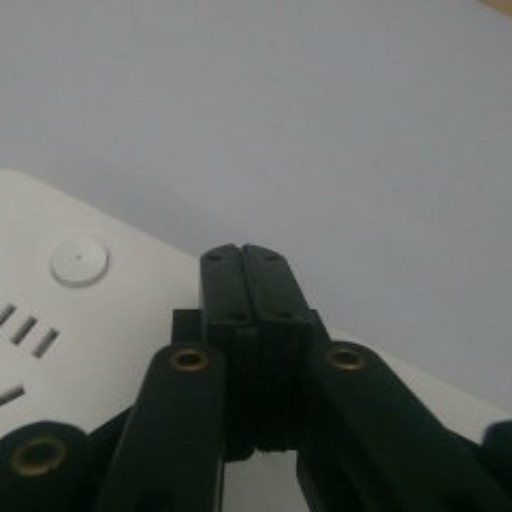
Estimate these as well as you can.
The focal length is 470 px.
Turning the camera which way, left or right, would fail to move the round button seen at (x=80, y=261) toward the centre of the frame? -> right
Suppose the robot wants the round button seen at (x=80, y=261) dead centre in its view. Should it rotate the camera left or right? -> left
